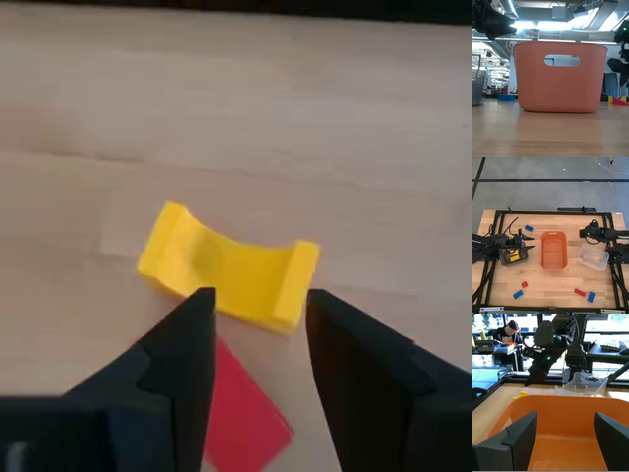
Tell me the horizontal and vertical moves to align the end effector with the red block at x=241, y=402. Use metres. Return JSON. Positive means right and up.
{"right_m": -0.006, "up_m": -0.054}
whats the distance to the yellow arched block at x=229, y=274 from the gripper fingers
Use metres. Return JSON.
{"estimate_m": 0.061}
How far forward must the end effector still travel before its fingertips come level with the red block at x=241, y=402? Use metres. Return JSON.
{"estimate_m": 0.024}
